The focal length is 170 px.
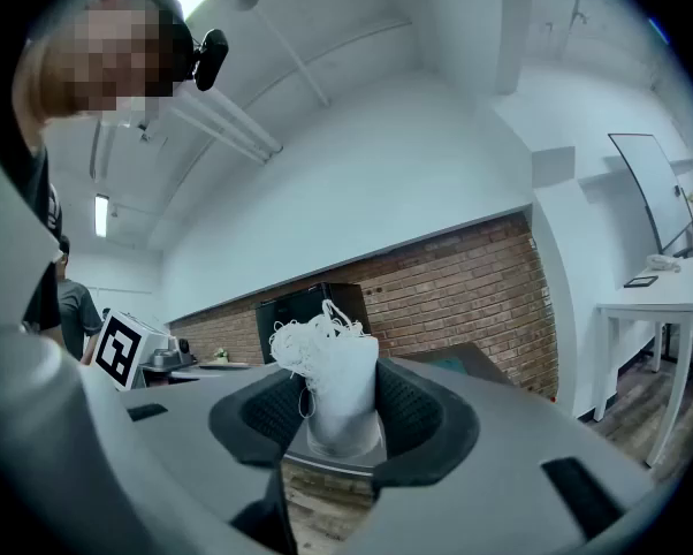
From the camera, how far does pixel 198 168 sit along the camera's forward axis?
1582mm

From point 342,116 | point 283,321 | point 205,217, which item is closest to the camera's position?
point 283,321

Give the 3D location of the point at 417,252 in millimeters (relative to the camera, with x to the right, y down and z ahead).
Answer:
(448, -155, 1050)

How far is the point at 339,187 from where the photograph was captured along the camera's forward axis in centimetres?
117.2

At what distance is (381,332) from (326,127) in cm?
181.5

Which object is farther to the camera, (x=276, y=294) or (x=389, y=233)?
(x=276, y=294)

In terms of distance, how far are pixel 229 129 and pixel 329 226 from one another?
1.485 metres

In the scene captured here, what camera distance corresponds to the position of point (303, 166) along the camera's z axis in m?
1.336

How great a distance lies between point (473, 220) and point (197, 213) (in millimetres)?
3380

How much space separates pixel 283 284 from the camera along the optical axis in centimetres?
139.4

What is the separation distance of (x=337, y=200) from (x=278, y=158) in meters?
0.986

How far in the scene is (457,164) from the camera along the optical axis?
86.4 centimetres

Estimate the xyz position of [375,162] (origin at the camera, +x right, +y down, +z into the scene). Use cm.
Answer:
(20.8, -80.4, 107.8)

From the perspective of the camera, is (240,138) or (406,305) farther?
(240,138)

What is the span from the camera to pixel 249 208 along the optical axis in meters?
1.547

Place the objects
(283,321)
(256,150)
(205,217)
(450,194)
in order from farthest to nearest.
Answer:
(205,217)
(256,150)
(450,194)
(283,321)

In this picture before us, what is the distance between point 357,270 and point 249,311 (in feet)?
3.811

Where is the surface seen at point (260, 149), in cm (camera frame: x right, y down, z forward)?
(-91.3, -136.4, 147.7)

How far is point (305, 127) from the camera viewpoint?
4.635 ft

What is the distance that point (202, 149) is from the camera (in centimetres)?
136.7

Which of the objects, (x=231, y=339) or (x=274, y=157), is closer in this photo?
(x=274, y=157)

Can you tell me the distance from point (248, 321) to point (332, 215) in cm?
129.3

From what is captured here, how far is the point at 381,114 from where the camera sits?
1.105 m
